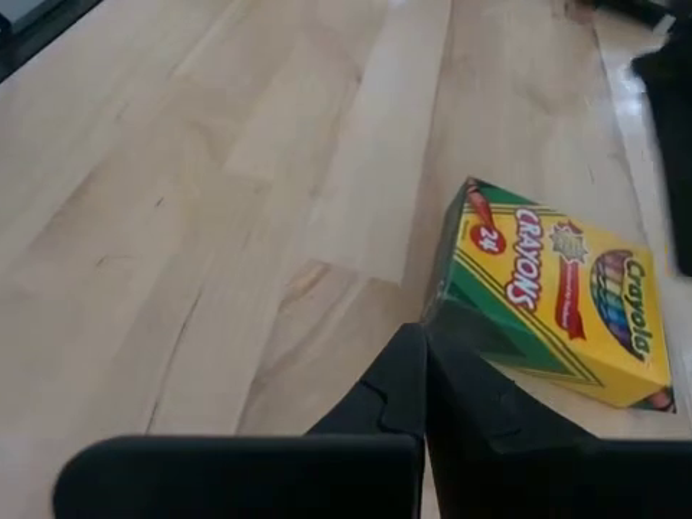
1. For this image, is the camera closer to the point at 503,237 or not, when compared with the point at 222,32? Write 1 for yes and 0 for no.
1
2. Which is nearer in depth, the point at 61,460 or the point at 570,277?
The point at 61,460
3. The point at 61,460 to the point at 503,237, how far (metres)?
0.171 m
4. What depth would a depth sensor at the camera report for the point at 137,310 (metres)?
0.172 m
5. Tell me how far into the scene the point at 335,340 sits, measured from the camera. Give it in metres.
0.180 m
6. dist the point at 570,277 to the point at 444,176 (metres)?
0.090 m
7. How far back from the lens is the point at 444,176 (metres)?
0.249 m
